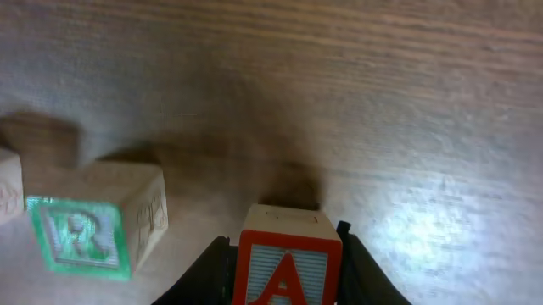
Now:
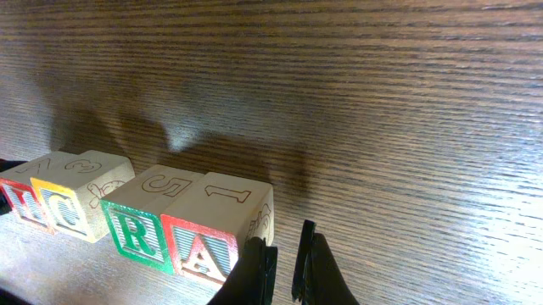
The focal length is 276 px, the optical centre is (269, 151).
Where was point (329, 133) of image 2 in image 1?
[268, 118]
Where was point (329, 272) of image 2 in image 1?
on the gripper
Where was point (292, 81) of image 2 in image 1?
[236, 68]
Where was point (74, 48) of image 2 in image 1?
out of view
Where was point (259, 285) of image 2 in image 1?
on the gripper
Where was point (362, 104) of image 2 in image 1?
[298, 92]
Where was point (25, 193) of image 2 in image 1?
out of view
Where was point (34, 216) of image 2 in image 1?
out of view
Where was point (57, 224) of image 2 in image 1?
out of view
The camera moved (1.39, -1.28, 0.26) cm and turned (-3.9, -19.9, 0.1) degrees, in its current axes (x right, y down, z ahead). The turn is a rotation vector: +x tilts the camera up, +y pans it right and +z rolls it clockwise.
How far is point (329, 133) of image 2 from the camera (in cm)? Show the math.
Match in image 1: (268, 118)
Lens distortion: small
Without the rotation = (268, 118) rotated by (3.9, 19.9, -0.1) degrees = (368, 96)
Disparity in x = 368 - 329 = 39 px
Pixels from centre = 368 - 269 = 99 px
Depth = (focal length * move right - pixels from centre * move ahead) / disparity = (276 * 1.39 - 99 * 0.26) / 39 = (383.64 - 25.74) / 39 = 357.9 / 39 = 9.2 cm
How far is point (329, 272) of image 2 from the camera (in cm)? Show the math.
Match in image 1: it moves with the camera, so can't triangulate
Depth ~ 6.5 cm
